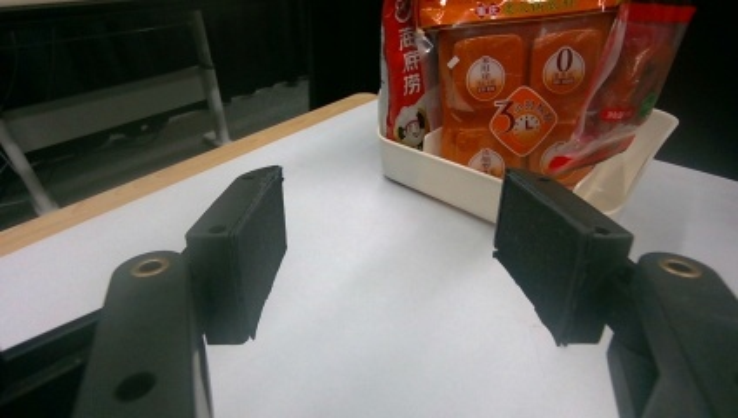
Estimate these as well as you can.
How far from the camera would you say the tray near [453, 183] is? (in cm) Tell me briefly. About 34.0 centimetres.
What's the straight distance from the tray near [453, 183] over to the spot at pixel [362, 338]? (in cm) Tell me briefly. roughly 16.3 centimetres
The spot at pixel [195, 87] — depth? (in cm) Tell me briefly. It's 171.3 centimetres away.
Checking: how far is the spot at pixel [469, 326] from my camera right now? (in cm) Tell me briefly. Roughly 25.4 centimetres.
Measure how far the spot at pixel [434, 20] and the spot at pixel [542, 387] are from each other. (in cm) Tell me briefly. Looks like 27.9 centimetres.
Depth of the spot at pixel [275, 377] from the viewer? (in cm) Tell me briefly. Maybe 22.3 centimetres.
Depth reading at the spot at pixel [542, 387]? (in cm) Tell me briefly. That's 22.0 centimetres.
